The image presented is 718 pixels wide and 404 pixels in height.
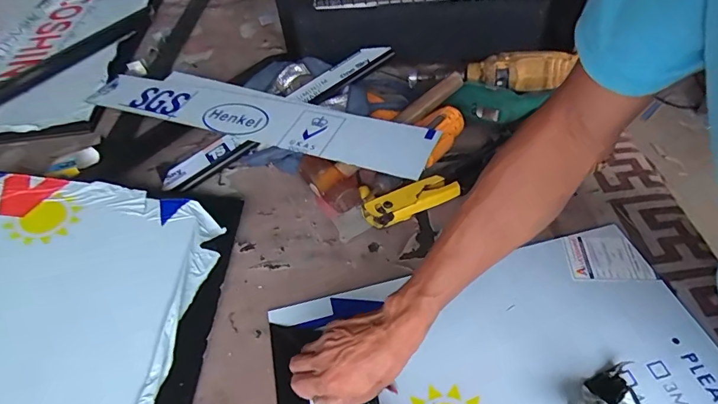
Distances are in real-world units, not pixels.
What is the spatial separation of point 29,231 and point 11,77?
570 millimetres

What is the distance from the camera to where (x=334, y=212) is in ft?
2.018

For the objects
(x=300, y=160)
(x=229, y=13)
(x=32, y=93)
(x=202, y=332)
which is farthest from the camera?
(x=229, y=13)

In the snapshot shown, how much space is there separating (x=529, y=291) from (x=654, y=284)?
14.4cm

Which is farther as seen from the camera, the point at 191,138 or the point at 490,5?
the point at 490,5

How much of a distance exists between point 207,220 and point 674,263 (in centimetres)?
59.2

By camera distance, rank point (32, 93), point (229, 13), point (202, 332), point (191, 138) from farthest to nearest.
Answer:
point (229, 13) → point (32, 93) → point (191, 138) → point (202, 332)

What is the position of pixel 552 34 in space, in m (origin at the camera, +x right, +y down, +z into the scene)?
(0.338, -0.293, 0.761)

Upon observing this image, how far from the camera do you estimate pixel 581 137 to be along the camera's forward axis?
0.348 meters

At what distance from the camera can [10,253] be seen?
1.752 ft

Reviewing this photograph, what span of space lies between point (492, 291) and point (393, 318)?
156mm

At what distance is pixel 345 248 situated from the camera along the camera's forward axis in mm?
578

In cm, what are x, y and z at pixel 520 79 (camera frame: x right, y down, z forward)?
(26.4, -19.9, 70.9)

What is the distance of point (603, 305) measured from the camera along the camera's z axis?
19.28 inches

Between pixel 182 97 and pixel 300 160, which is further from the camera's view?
pixel 182 97

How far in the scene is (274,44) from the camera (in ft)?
3.119

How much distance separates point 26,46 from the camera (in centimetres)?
102.9

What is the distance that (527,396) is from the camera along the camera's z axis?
1.424ft

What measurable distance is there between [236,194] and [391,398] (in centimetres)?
37.5

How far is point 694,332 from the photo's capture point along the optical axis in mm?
460

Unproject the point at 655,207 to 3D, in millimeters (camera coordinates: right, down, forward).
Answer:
(395, 7, 578)

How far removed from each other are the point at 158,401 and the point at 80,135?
53.8 centimetres

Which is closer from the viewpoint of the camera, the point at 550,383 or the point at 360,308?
the point at 550,383
